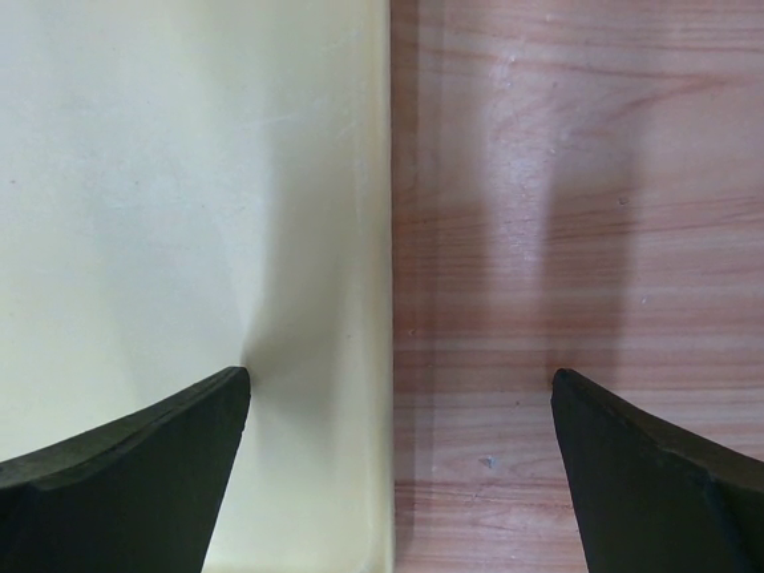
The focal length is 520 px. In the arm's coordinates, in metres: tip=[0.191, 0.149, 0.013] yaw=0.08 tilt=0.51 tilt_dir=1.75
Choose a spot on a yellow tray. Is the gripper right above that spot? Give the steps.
Yellow tray: at (195, 178)
Going straight down, the gripper lands at: (400, 377)
Gap right in the picture: about -0.053 m
Gap up in the picture: about 0.057 m
Picture right, in the arm's axes = (cos(yaw), sin(yaw)) = (cos(0.08), sin(0.08)) = (0.997, 0.080)
Picture up, in the arm's axes = (-sin(yaw), cos(yaw)) = (-0.080, 0.997)
Move = gap right * picture right + gap up * picture up = -0.053 * (0.997, 0.080) + 0.057 * (-0.080, 0.997) = (-0.057, 0.053) m
New position = tip + move = (0.191, 0.149) + (-0.057, 0.053) = (0.134, 0.202) m
Distance to move = sqrt((-0.057)^2 + 0.053^2) = 0.078 m
Lined up (within 0.02 m)? 0.078 >= 0.02, so no
